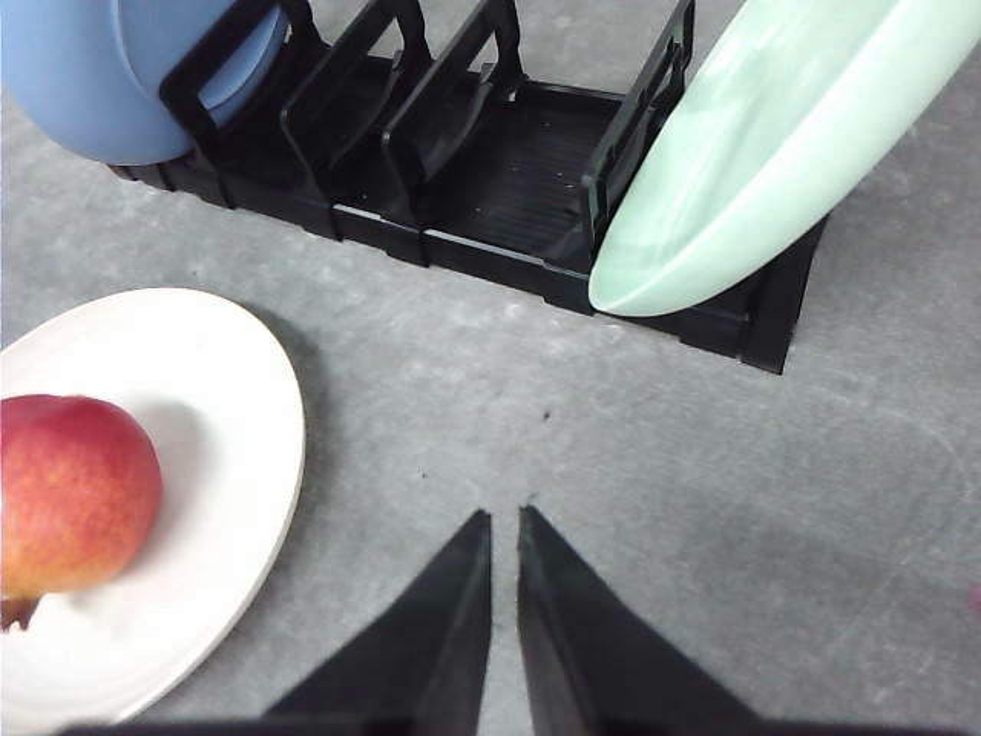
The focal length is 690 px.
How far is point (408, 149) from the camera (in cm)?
28.8
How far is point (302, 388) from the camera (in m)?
0.319
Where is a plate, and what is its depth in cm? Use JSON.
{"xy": [232, 399], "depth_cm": 31.4}
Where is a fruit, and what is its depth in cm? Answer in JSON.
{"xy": [69, 491], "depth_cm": 23.7}
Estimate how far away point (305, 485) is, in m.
0.294
